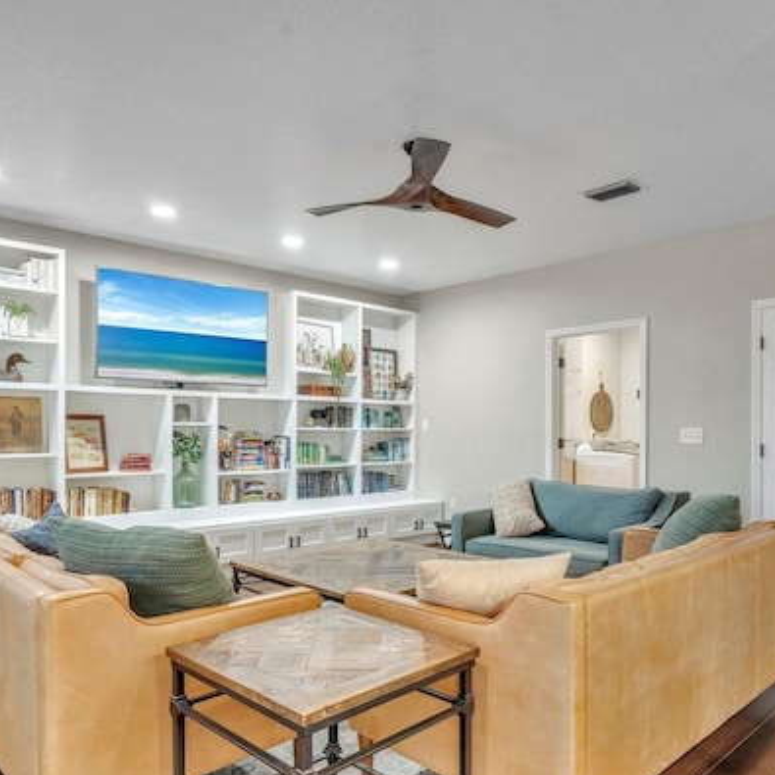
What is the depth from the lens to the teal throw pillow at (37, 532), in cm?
269.3
